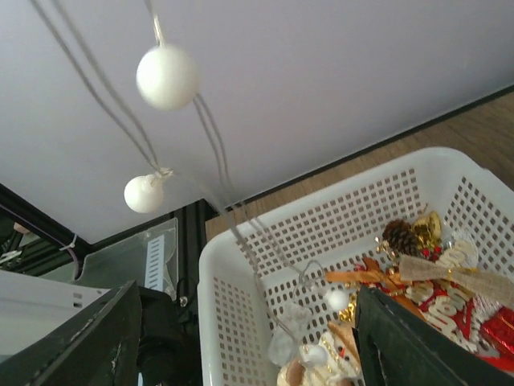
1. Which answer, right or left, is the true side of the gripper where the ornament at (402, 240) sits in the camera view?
Right
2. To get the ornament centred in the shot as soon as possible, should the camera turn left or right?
Right
